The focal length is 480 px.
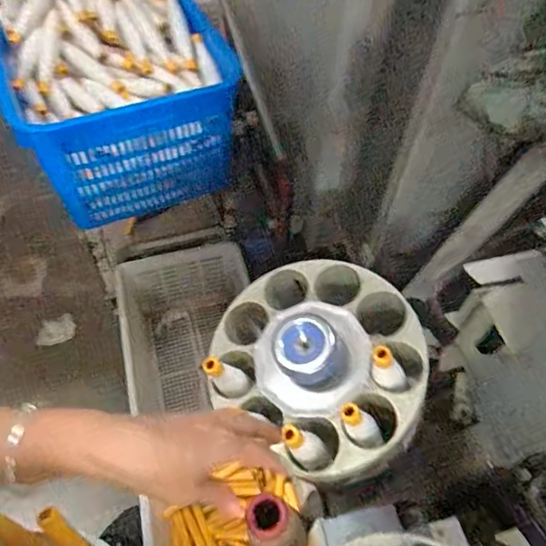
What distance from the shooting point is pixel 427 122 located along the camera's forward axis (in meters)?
0.81

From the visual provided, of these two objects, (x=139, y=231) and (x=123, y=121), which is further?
(x=139, y=231)

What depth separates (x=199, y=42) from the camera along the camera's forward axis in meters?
1.02

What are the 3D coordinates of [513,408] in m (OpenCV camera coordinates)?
(0.318, 0.180, 0.638)

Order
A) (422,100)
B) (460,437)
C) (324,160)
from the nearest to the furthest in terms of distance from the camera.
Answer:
(460,437) < (422,100) < (324,160)

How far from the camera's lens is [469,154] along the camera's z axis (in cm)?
85.8

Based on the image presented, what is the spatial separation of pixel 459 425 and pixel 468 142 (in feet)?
1.56

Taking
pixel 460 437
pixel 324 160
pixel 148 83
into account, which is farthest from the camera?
pixel 324 160

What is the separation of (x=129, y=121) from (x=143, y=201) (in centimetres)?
21.7

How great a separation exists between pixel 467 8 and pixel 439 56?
2.92 inches

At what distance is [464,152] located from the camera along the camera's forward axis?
0.85 metres

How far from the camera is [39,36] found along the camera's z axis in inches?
35.78

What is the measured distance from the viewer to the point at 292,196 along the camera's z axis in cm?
136.5

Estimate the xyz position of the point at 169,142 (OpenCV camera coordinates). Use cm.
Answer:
(-19.5, -24.7, 90.9)

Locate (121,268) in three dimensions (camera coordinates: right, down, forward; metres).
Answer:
(-0.423, -0.014, 1.344)

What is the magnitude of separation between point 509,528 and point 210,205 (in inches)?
42.13

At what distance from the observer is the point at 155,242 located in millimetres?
1444

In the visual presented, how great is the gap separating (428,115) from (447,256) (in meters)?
0.25

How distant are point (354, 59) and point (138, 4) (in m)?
0.52

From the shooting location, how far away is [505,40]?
2.234ft

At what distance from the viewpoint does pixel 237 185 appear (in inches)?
53.28

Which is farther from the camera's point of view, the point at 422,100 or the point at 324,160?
the point at 324,160
